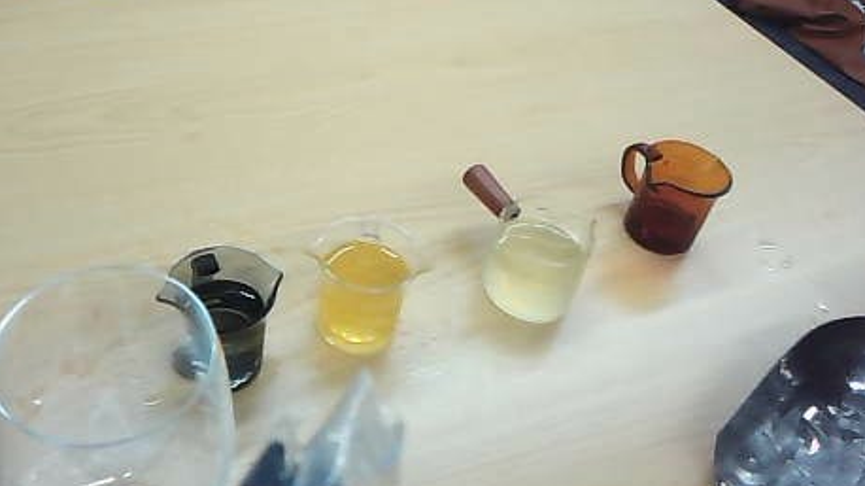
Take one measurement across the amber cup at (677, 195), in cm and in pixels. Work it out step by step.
Actual size ≈ 7.9 cm
Edges: (677, 140), (677, 252)
Size in the image = 252 − 140 = 112 px
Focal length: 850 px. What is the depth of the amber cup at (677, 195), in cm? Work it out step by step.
Distance from the camera = focal length × actual size / size in the image = 850 × 7.9 / 112 = 60.0 cm
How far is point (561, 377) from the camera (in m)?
0.51
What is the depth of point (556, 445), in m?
0.48
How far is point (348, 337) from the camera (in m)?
0.50
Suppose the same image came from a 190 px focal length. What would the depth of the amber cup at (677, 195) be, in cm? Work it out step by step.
Distance from the camera = focal length × actual size / size in the image = 190 × 7.9 / 112 = 13.4 cm
